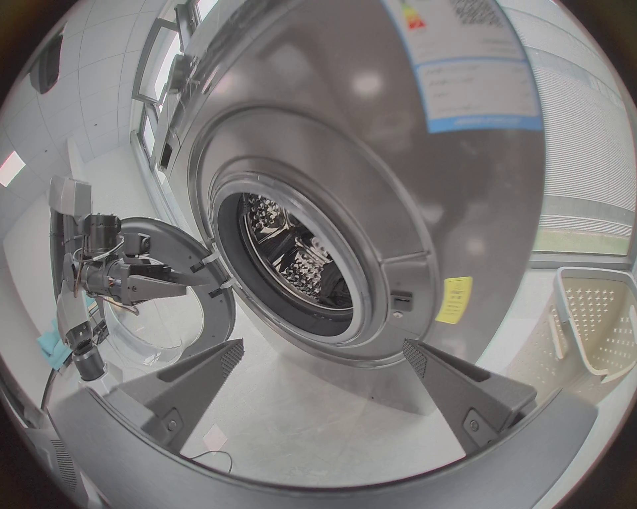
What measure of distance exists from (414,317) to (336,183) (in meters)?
0.145

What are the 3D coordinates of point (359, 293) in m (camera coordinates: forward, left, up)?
(0.174, -0.042, -0.041)

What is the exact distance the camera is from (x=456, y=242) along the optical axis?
92 millimetres

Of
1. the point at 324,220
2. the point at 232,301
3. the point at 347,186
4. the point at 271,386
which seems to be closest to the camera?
the point at 347,186

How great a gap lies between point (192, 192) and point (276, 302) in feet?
0.989

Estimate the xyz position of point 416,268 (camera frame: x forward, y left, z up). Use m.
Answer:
(0.124, -0.076, -0.012)

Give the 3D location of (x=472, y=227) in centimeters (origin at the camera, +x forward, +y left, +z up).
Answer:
(8.1, -9.2, 1.6)

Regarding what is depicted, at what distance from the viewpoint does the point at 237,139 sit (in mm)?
147

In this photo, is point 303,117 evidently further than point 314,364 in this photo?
No

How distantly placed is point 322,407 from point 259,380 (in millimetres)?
279

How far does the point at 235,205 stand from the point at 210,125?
0.143 m

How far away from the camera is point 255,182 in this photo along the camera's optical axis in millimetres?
169

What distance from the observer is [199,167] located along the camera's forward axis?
0.217 meters

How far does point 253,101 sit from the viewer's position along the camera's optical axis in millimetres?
109

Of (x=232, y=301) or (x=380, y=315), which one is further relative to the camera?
(x=232, y=301)

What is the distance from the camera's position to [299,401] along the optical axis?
46.3 centimetres

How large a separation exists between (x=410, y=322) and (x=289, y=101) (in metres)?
0.221

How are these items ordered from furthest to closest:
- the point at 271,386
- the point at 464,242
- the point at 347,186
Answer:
the point at 271,386
the point at 347,186
the point at 464,242

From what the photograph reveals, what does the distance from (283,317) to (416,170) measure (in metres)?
0.375

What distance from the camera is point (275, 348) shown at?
61.1 cm

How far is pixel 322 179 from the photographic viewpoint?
129 mm

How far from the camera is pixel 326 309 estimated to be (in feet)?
1.237

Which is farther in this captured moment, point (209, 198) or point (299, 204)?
point (209, 198)
